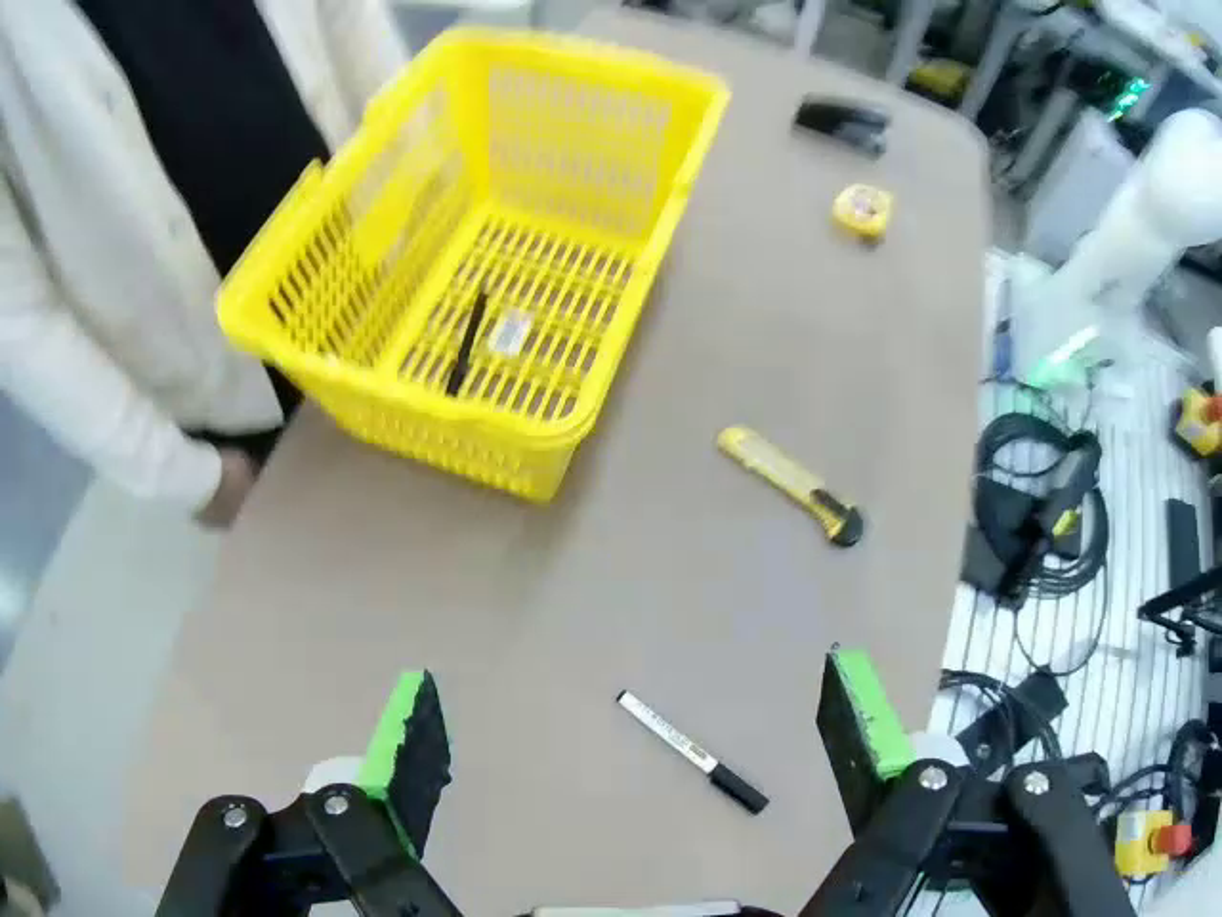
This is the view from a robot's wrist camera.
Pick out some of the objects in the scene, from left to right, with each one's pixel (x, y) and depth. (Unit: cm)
- black pen: [461, 367], 58.6 cm
- yellow plastic basket: [463, 289], 62.9 cm
- white marker with black cap: [720, 776], 46.1 cm
- yellow utility knife: [842, 522], 54.7 cm
- black stapler: [860, 127], 73.6 cm
- yellow tape measure: [865, 211], 68.3 cm

